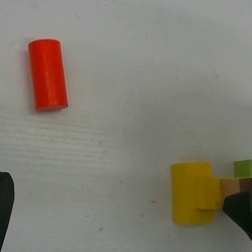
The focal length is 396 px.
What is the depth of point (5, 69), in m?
0.29
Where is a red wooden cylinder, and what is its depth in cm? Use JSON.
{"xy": [48, 74], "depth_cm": 28.6}
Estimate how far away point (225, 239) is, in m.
0.35
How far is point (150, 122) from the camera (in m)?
0.34
